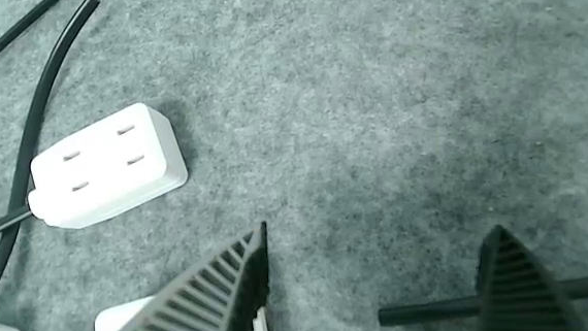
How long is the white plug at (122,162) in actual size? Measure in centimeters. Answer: around 5.7 centimeters
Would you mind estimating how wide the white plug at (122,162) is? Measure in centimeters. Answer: around 3.2 centimeters
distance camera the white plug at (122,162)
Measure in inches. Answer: around 6.3 inches
